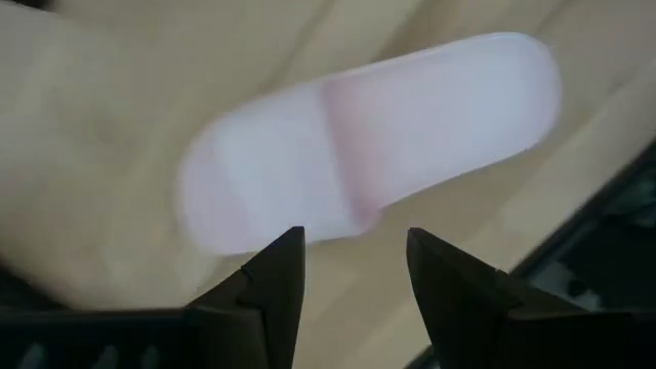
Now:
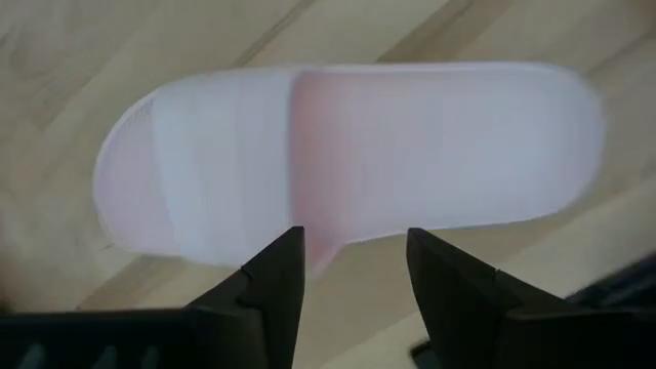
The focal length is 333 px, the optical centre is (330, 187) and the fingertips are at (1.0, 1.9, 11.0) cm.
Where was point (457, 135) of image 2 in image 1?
[450, 101]
